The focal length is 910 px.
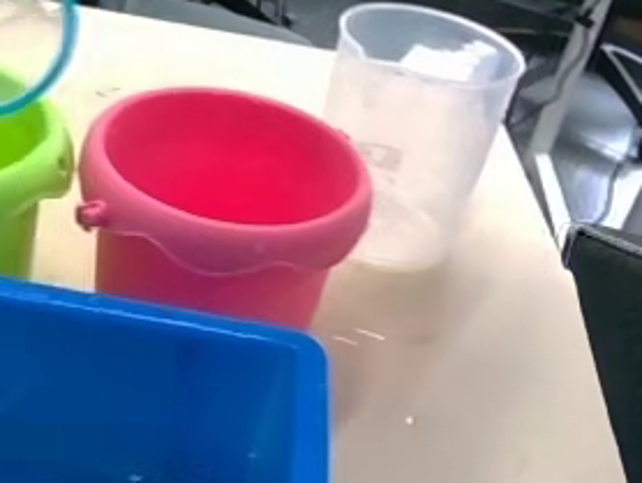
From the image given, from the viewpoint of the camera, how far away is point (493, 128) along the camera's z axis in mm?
424

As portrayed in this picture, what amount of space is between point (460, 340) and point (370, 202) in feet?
0.418

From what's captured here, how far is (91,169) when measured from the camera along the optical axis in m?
0.314

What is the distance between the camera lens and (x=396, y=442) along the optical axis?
14.84 inches

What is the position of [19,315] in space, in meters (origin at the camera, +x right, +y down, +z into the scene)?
(-0.093, 0.023, 0.273)

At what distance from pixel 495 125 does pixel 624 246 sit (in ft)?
1.101

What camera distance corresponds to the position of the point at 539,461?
38.4 centimetres

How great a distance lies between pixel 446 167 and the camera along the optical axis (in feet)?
1.411

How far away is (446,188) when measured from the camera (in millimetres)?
443

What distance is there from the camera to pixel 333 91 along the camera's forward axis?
1.349ft

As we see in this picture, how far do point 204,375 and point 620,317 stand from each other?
0.201 metres

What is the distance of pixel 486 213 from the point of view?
1.760 ft

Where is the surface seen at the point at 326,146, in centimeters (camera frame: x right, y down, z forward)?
(0.1, -3.9, 37.0)

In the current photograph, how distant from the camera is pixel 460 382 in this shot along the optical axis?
0.418m

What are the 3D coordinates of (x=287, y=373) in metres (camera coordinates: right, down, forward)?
(-0.011, 0.040, 0.277)

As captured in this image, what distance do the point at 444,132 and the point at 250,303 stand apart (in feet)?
0.457
